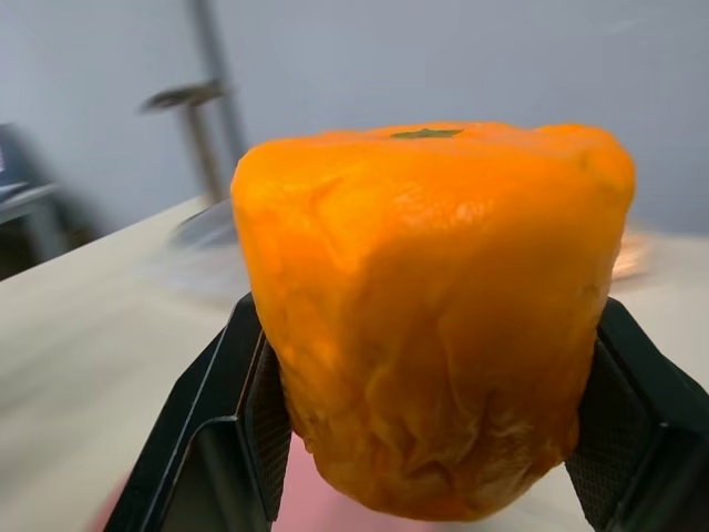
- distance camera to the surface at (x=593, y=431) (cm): 7
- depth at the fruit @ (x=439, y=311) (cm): 5
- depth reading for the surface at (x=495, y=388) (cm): 6
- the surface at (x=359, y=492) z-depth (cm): 7
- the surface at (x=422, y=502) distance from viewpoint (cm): 7
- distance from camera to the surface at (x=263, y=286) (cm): 6
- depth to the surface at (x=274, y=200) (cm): 6
